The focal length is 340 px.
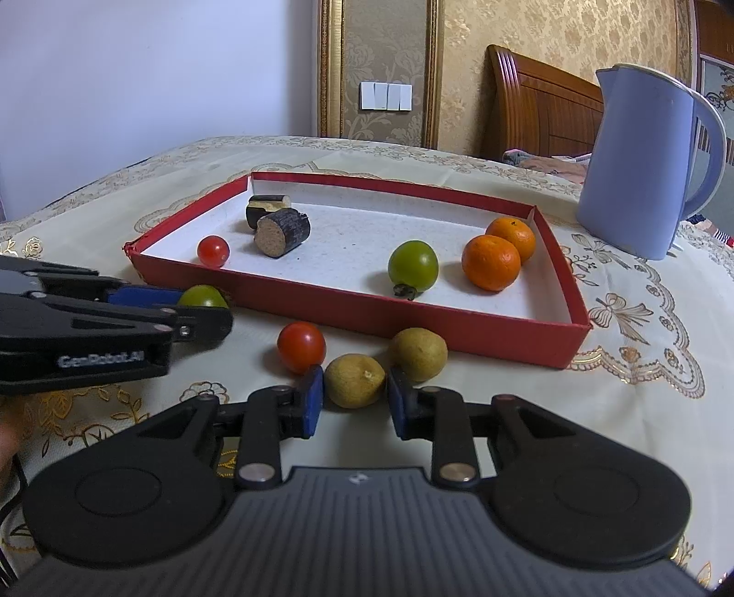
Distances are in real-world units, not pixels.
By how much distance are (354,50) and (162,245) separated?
90.7 centimetres

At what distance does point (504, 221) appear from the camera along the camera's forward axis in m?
0.26

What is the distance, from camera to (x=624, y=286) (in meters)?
0.25

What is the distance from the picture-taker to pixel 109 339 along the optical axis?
91 mm

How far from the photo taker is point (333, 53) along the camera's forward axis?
0.81m

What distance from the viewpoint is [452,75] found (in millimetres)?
1001

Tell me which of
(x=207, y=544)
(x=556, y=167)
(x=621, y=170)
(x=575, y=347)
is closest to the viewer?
(x=207, y=544)

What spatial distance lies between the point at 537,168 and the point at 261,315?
41.05 inches

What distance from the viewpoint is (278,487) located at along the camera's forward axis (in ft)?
0.17

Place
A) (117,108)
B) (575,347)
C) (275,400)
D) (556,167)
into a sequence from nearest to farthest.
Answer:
(275,400) < (575,347) < (117,108) < (556,167)

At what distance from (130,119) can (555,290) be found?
44.60 inches

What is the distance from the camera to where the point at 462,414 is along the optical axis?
0.08m

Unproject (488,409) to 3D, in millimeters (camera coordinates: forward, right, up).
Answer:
(91, 38, -34)

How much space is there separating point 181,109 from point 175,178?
564 millimetres

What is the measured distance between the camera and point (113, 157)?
31.83 inches

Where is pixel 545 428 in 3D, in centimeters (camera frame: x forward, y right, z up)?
(7.1, 4.7, -3.4)

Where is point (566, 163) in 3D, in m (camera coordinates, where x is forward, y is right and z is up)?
(1.046, 0.783, 0.482)

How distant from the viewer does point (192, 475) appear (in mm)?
52

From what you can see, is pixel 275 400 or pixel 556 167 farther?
pixel 556 167

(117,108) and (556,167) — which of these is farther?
(556,167)

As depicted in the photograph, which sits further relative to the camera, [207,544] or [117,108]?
[117,108]

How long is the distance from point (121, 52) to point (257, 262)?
39.70 inches

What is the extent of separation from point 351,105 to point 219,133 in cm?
41.8
